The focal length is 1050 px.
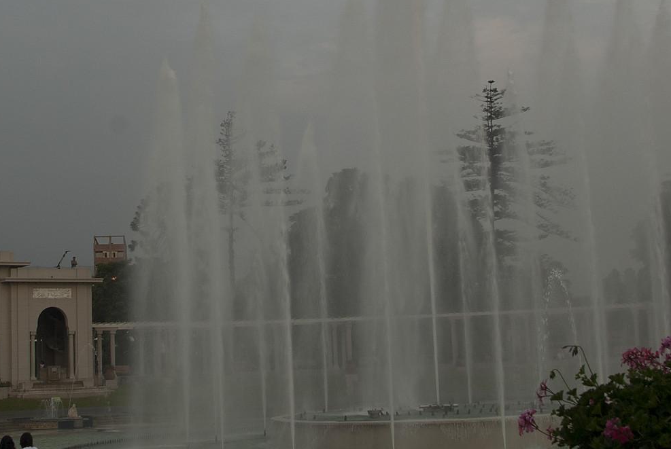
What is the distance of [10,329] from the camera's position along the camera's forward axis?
217ft

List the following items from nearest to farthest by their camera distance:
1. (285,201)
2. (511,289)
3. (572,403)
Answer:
(572,403) → (285,201) → (511,289)

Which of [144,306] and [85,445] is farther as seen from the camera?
[144,306]

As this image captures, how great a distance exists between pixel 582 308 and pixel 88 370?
42478mm

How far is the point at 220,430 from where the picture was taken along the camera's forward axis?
28161mm

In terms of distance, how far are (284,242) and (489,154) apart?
116ft

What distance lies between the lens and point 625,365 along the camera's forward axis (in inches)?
266

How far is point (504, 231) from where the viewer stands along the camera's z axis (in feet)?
198

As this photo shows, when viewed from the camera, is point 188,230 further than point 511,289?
No

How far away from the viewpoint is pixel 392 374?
26278 mm

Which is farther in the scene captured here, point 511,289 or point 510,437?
point 511,289

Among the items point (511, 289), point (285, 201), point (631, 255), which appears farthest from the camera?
point (511, 289)

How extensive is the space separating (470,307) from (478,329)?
353 inches

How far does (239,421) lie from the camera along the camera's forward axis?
39098 millimetres

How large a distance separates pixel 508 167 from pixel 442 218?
18.5 metres

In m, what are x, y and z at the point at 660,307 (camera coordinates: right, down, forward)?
(10.14, 2.57, 34.00)

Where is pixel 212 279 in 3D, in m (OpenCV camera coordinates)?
(-3.50, 1.56, 29.84)

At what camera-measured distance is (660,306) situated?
34062 millimetres

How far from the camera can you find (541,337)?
3186 centimetres

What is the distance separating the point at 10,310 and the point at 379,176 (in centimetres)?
4547

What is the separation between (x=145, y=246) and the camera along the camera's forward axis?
1595 inches

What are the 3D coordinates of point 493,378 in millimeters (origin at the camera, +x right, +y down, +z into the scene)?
(7447, 7274, 51022)

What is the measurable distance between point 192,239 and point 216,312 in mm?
4952
